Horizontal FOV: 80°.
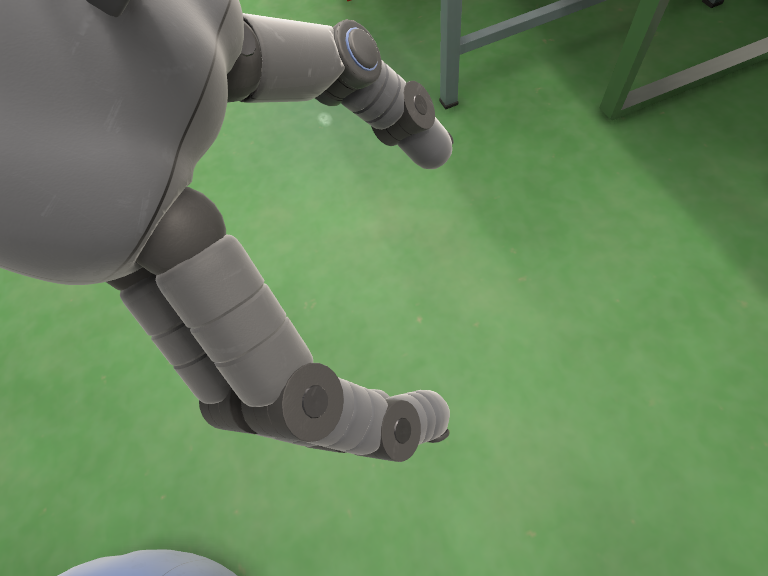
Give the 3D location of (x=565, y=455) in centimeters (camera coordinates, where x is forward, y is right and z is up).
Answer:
(89.5, 35.6, -32.9)

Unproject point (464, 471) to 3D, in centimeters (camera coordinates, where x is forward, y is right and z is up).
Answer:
(90.1, 15.9, -36.3)

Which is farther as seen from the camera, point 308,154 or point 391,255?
point 308,154

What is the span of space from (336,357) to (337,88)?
2.882ft

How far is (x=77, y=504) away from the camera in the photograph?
95.0 cm

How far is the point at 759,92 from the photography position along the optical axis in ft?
4.15

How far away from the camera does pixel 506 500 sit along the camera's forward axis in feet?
2.85

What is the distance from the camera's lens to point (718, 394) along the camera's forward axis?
916mm

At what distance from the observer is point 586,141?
1251 millimetres

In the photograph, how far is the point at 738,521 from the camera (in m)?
0.81

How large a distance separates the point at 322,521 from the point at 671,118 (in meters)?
1.35

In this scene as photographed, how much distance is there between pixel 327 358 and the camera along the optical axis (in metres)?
1.04

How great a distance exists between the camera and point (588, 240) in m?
1.11

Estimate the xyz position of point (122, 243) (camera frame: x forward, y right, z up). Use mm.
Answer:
(107, -62, 10)

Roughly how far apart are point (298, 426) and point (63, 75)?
101 mm

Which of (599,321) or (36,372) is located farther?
(36,372)

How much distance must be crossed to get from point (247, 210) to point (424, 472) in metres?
0.82

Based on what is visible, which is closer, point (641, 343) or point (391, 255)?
point (641, 343)

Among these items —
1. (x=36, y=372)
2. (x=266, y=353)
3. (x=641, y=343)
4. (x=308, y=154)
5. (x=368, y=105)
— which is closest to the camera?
(x=266, y=353)

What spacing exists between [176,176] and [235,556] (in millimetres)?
964

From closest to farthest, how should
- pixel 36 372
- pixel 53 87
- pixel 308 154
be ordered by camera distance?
pixel 53 87, pixel 36 372, pixel 308 154

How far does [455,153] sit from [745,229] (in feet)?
2.38

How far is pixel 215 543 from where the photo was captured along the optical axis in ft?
2.92
